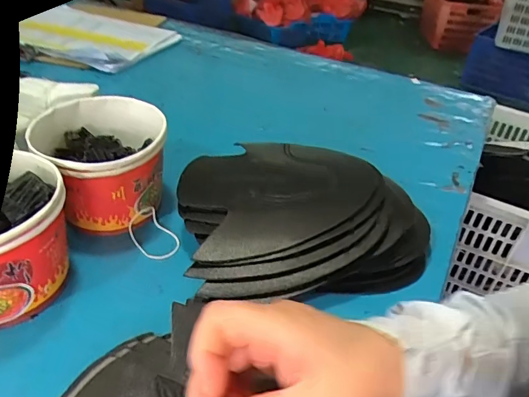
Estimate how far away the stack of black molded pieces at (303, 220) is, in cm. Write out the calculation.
Opposite edges: (184, 224), (422, 213)
Physical size: about 23.3 cm
Apparent size = sqrt((422 - 184)^2 + (224 - 213)^2) = 238 px
Focal length: about 450 px
Depth = focal length * physical size / apparent size = 450 * 23.3 / 238 = 44.1 cm
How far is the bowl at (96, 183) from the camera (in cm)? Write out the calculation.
Opposite edges: (24, 136), (166, 136)
Physical size: about 13.7 cm
Apparent size = 166 - 24 = 142 px
Depth = focal length * physical size / apparent size = 450 * 13.7 / 142 = 43.4 cm
